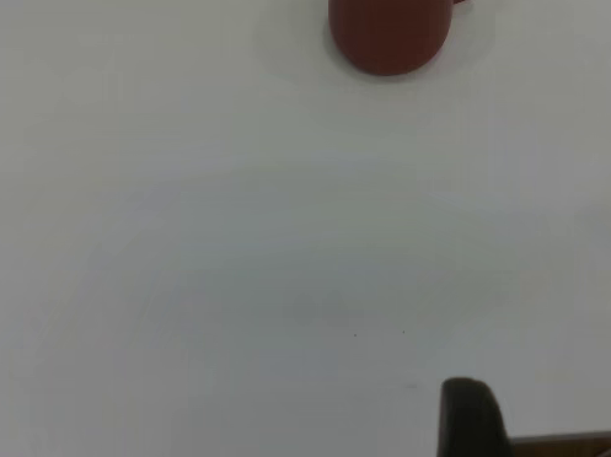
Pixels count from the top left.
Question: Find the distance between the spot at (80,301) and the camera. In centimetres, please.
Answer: 49.9 cm

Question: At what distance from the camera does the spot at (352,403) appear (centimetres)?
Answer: 46.1 cm

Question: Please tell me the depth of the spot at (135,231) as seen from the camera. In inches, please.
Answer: 20.5 in

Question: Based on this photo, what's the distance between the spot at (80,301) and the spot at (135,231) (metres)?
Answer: 0.059 m

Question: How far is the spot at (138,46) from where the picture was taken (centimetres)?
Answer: 59.7 cm

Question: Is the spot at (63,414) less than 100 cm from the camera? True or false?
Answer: True

